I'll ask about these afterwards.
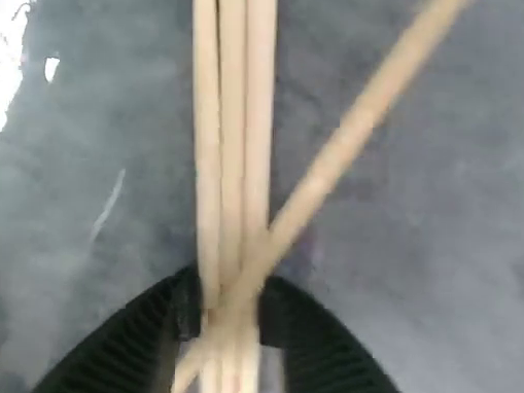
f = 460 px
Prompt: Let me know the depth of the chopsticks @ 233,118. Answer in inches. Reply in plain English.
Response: The chopsticks @ 233,118 lie at roughly 4.5 inches from the camera.

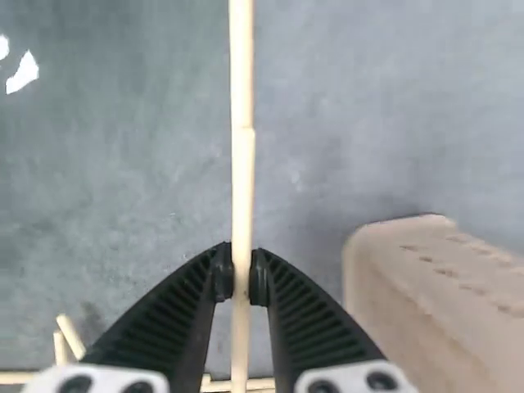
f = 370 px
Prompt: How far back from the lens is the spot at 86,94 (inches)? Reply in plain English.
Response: From where the picture was taken, the spot at 86,94 is about 7.1 inches away.

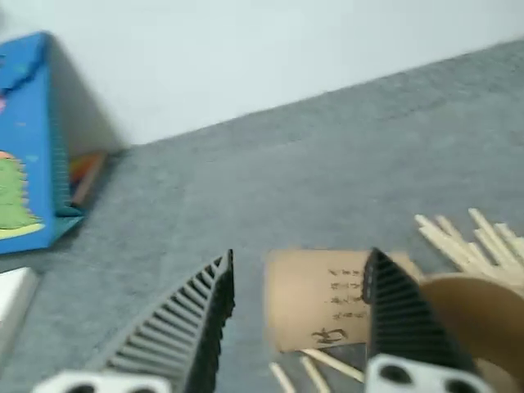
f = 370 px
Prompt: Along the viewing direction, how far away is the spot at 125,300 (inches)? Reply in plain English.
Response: Along the camera's viewing axis, the spot at 125,300 is 14.1 inches out.

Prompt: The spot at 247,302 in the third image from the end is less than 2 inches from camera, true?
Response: No.

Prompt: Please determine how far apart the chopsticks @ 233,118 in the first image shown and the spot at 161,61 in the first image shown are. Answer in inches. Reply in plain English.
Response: The direct distance between the chopsticks @ 233,118 in the first image shown and the spot at 161,61 in the first image shown works out to 0.8 inches.

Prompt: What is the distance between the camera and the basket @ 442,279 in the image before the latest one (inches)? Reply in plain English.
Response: The distance between the camera and the basket @ 442,279 in the image before the latest one comes out to 6.2 inches.

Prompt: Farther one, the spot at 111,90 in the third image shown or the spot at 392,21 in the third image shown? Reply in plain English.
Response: Comparing how far the spot at 111,90 in the third image shown and the spot at 392,21 in the third image shown are from the camera, the farther is the spot at 111,90 in the third image shown.

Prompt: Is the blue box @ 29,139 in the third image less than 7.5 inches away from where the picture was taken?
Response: No.

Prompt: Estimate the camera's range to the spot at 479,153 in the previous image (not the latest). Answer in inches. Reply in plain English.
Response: The spot at 479,153 in the previous image (not the latest) has a depth from the camera of 9.0 inches.

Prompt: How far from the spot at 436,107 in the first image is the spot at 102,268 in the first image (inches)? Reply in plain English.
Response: Measured point to point, the spot at 102,268 in the first image and the spot at 436,107 in the first image are 3.7 inches apart.

